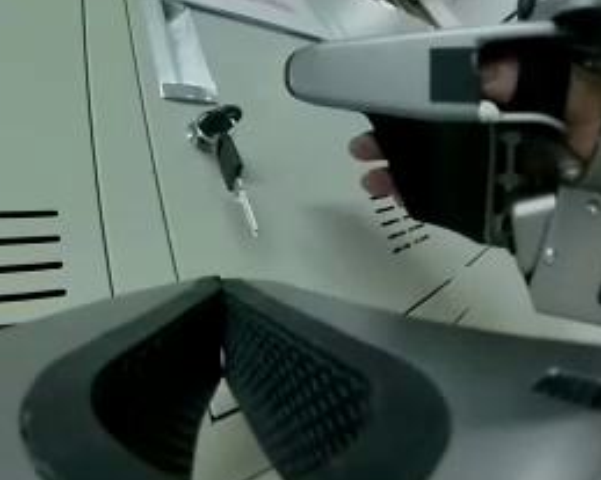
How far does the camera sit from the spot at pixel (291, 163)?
Depth: 0.240 meters.
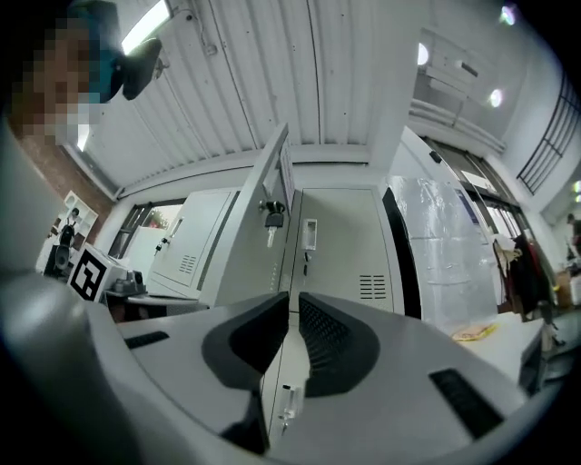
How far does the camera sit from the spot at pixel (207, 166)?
Depth: 1.576 meters.
